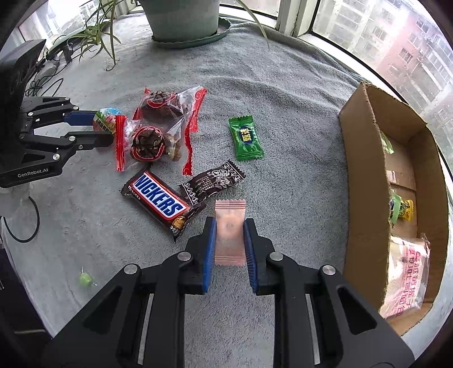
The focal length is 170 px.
Input: For a loop over y counting down from height-1 in top-left-origin pixel coordinates, which is reached first, the green candy at (247,145) or the long pink wafer packet at (230,211)?
Output: the long pink wafer packet
Input: Scanning this photo from top to bottom, which do you reach first, the green candy at (247,145) or the long pink wafer packet at (230,211)?
Output: the green candy
